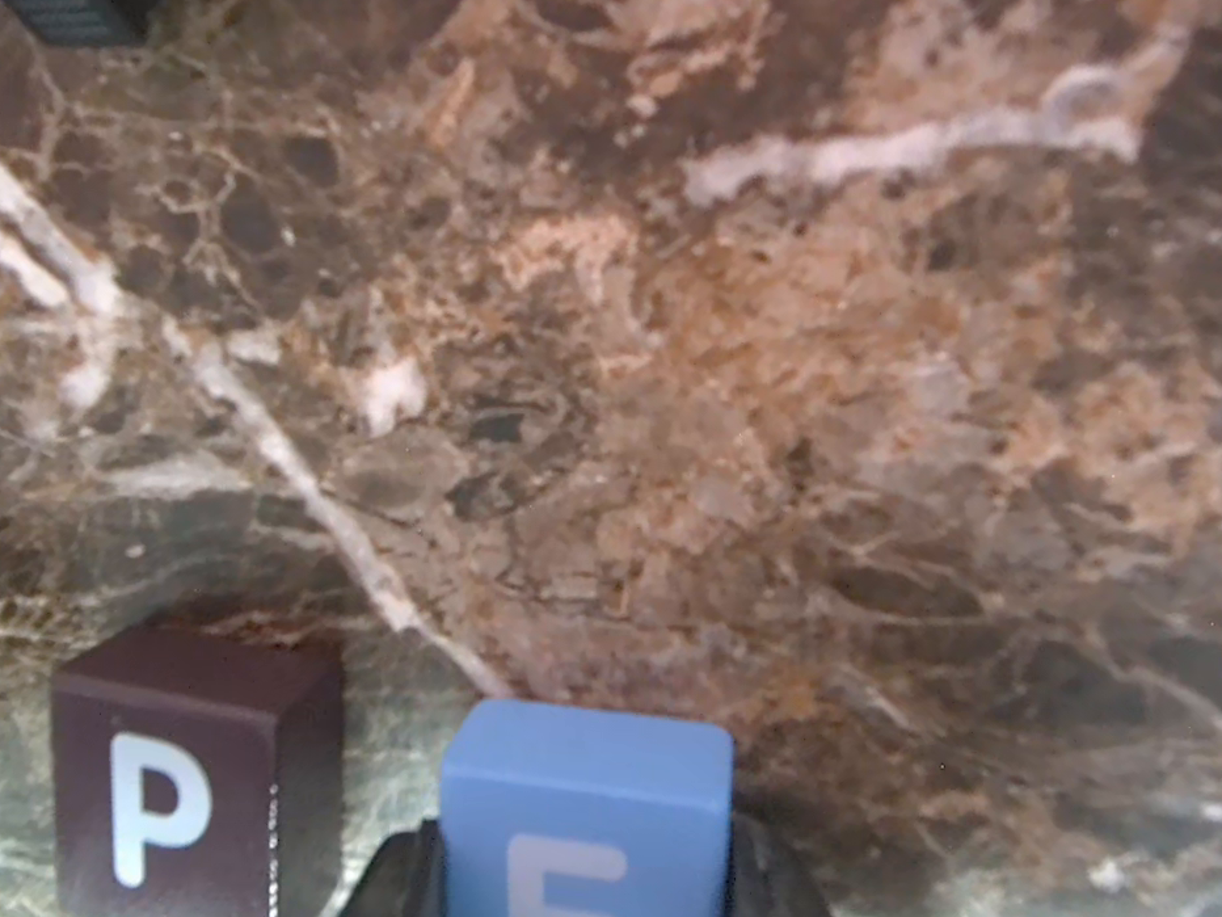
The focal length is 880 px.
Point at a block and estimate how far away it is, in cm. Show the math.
Position in the image: (199, 727)
Endpoints: (55, 790), (341, 795)
Size in pixels = √((341 - 55)² + (795 - 790)²) = 286 px
Actual size ≈ 3.3 cm
Distance from the camera = focal length × actual size / size in pixels = 880 × 3.3 / 286 = 10.2 cm
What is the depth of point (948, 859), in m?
0.096
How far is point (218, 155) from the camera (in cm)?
10.6
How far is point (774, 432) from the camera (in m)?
0.095
